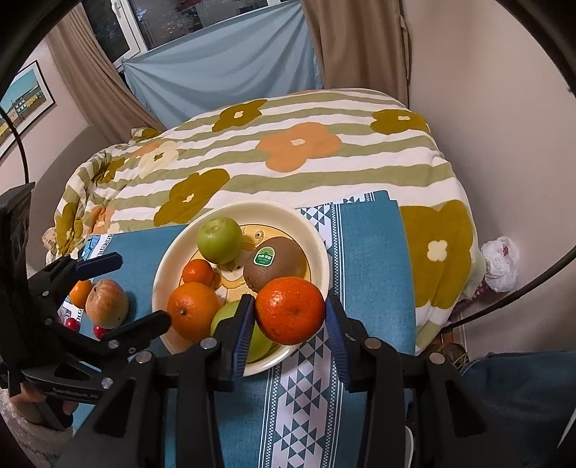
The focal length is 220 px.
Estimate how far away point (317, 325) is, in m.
0.11
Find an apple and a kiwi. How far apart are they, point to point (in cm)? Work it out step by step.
Apple: pixel (219, 239), depth ≈ 22.3 cm
Kiwi: pixel (279, 257), depth ≈ 20.3 cm
Offset in the image plane ≈ 6.6 cm
Depth offset = 22.3 - 20.3 = 2.0 cm
Distance = √(offset in the image plane² + depth offset²) = √(6.6² + 2.0²) = 6.9 cm
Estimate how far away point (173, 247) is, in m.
0.25
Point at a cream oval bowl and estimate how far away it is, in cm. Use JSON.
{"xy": [287, 220], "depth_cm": 25.0}
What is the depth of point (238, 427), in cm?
15.8
